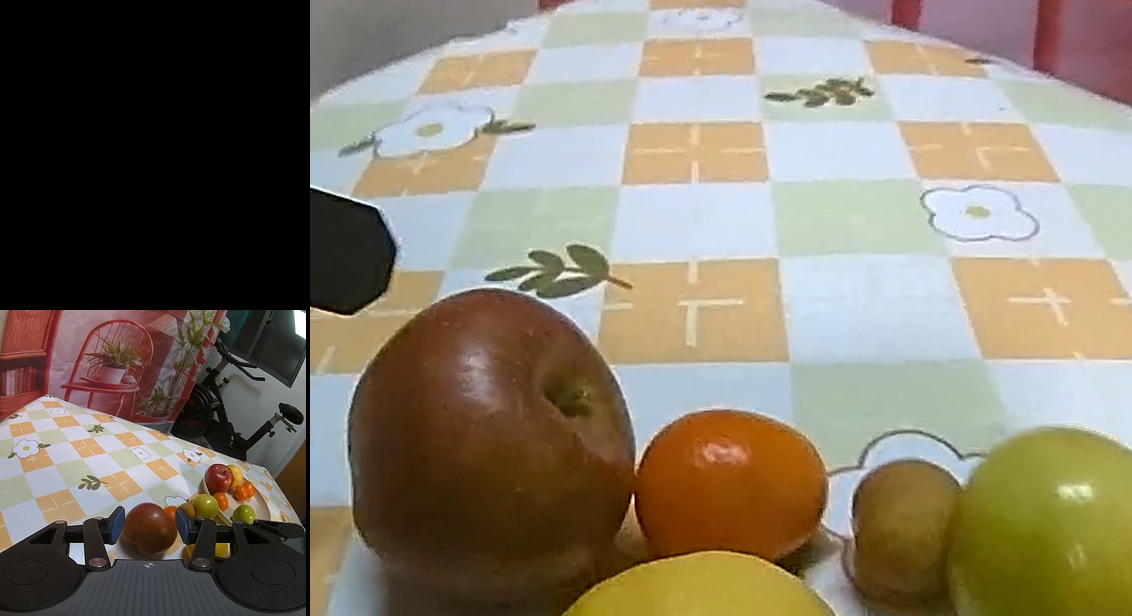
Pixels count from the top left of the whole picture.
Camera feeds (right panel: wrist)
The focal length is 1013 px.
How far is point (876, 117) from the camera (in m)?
0.398
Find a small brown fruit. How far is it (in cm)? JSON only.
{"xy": [905, 530], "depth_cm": 20.1}
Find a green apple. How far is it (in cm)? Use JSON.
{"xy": [1061, 548], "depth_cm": 17.3}
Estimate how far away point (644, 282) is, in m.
0.313
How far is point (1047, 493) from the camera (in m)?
0.178
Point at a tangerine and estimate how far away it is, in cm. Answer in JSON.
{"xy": [733, 486], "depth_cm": 20.4}
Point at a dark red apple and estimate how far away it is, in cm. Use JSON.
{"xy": [490, 446], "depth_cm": 18.5}
